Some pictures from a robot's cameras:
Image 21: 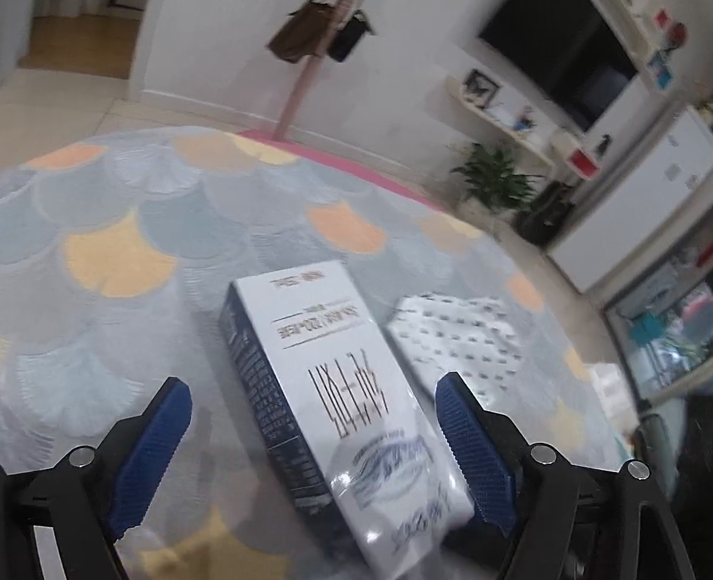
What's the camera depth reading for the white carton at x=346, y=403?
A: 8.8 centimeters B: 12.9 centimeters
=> B: 12.9 centimeters
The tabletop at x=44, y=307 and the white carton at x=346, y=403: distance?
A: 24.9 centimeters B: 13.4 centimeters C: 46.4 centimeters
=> B: 13.4 centimeters
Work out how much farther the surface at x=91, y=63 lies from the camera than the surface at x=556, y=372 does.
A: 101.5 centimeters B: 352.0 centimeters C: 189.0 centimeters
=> A: 101.5 centimeters
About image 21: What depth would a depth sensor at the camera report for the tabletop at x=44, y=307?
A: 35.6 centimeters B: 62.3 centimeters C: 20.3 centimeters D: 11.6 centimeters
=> D: 11.6 centimeters
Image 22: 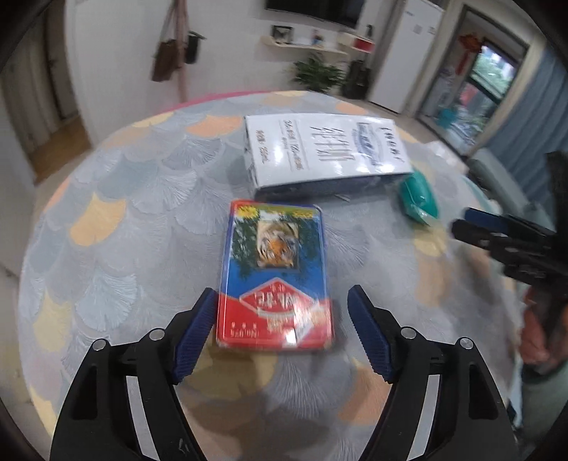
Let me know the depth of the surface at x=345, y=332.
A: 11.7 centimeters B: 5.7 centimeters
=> A: 11.7 centimeters
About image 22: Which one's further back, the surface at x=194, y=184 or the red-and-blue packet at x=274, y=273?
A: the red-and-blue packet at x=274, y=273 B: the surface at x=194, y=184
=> B: the surface at x=194, y=184
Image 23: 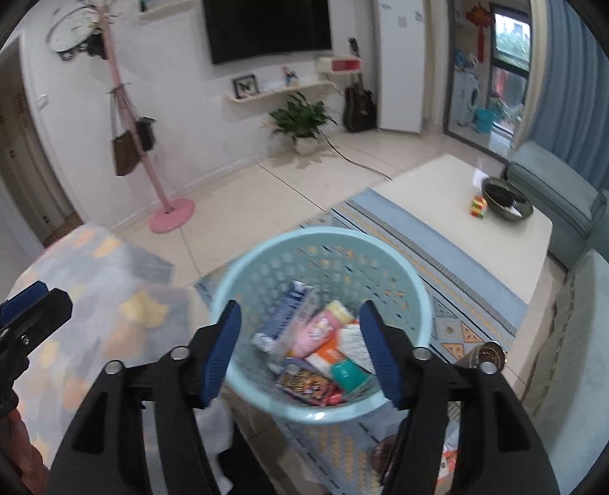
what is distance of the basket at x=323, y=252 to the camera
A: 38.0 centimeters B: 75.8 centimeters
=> A: 38.0 centimeters
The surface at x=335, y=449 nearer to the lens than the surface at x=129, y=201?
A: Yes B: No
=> A: Yes
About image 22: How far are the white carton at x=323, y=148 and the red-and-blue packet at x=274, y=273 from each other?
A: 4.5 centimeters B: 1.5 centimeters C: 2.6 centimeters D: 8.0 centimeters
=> D: 8.0 centimeters
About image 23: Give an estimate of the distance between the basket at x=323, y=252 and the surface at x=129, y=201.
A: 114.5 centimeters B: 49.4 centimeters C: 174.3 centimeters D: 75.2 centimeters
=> C: 174.3 centimeters
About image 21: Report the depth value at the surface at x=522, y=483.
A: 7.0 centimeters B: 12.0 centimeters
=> A: 7.0 centimeters
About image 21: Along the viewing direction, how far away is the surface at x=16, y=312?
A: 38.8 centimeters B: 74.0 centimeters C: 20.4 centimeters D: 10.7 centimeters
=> D: 10.7 centimeters
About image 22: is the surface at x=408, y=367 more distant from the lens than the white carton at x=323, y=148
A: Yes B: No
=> B: No
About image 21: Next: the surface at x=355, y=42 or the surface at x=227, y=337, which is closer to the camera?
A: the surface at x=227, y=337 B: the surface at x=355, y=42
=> A: the surface at x=227, y=337
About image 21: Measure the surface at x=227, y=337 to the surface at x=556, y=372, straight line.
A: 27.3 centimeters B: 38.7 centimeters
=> A: 27.3 centimeters
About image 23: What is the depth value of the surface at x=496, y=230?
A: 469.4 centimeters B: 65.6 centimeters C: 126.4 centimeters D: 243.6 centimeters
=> B: 65.6 centimeters
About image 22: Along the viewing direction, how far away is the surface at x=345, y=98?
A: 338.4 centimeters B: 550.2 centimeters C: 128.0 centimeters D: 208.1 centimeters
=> D: 208.1 centimeters
